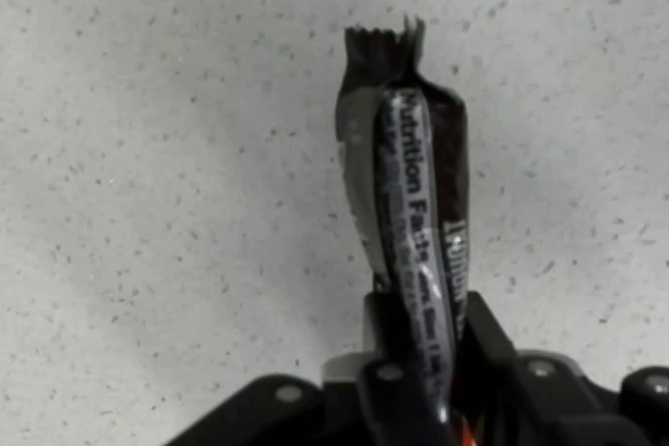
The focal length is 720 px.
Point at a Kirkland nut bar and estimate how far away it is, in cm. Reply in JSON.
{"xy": [400, 113], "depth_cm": 13.4}
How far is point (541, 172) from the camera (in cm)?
20.4
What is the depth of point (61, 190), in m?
0.255
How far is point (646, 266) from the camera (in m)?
0.206
